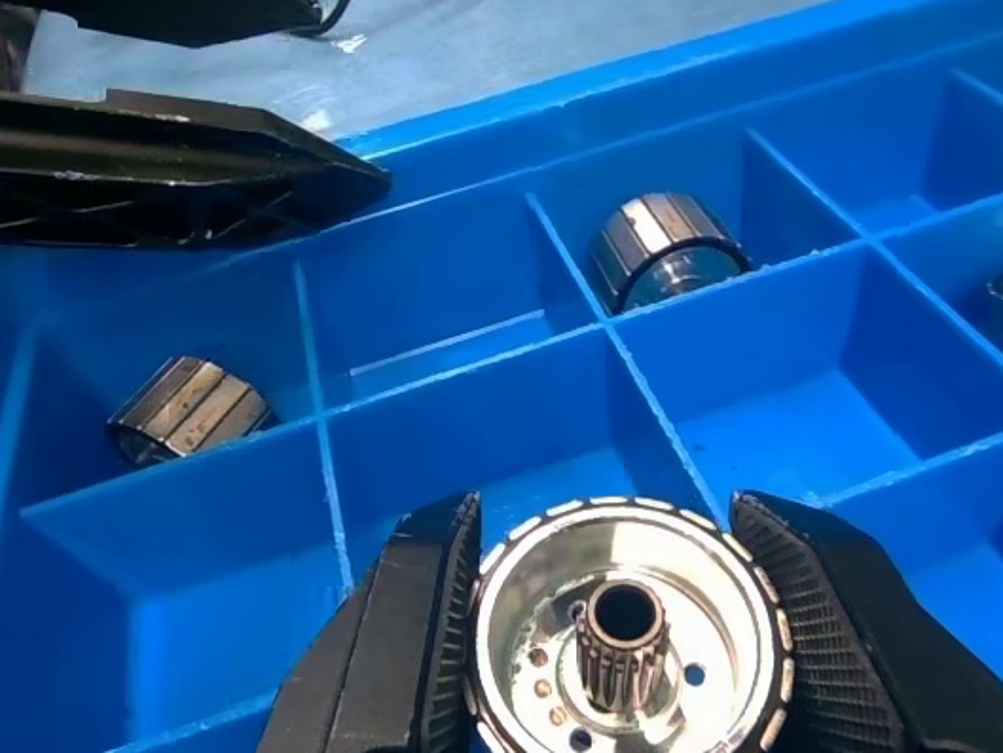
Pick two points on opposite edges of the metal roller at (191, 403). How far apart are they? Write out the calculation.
Physical size ≈ 2.8 cm
Edge pixels: (110, 434), (245, 383)
Size in the image = √((245 − 110)² + (434 − 383)²) = 144 px
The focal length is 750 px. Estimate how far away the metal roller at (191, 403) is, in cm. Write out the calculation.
Depth = focal length × physical size ÷ size in the image = 750 × 2.8 ÷ 144 = 14.6 cm
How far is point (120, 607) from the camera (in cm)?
15.0
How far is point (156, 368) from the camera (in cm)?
17.0
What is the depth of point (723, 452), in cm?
16.4
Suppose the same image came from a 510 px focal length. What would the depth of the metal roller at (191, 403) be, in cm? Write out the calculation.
Depth = focal length × physical size ÷ size in the image = 510 × 2.8 ÷ 144 = 9.9 cm
